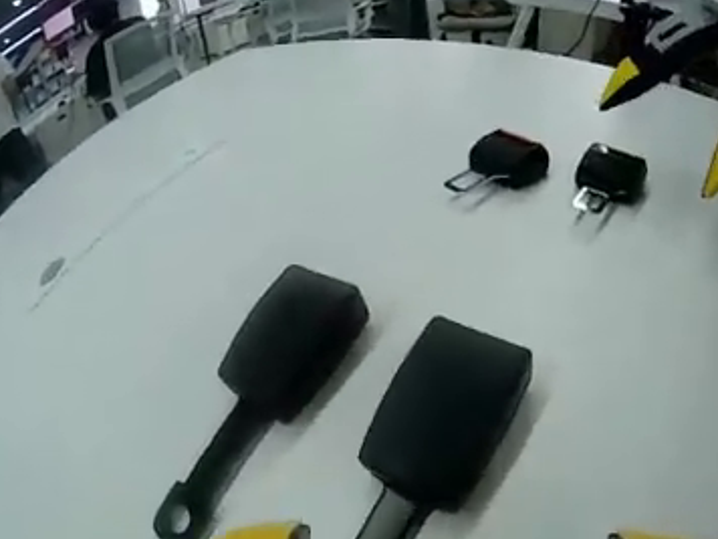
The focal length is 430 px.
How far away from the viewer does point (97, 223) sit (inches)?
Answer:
Along the camera's viewing axis, point (97, 223) is 14.6 inches out.
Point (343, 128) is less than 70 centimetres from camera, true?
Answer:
yes
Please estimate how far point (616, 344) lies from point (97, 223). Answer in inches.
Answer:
Measured in 3D, the distance from point (616, 344) to point (97, 223) is 17.5 inches.
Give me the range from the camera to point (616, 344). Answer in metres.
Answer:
Point (616, 344) sits 0.177 metres from the camera.
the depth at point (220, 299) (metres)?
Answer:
The estimated depth of point (220, 299) from the camera is 0.250 metres.
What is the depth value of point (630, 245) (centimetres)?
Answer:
Looking through the camera, point (630, 245) is about 22.1 centimetres away.
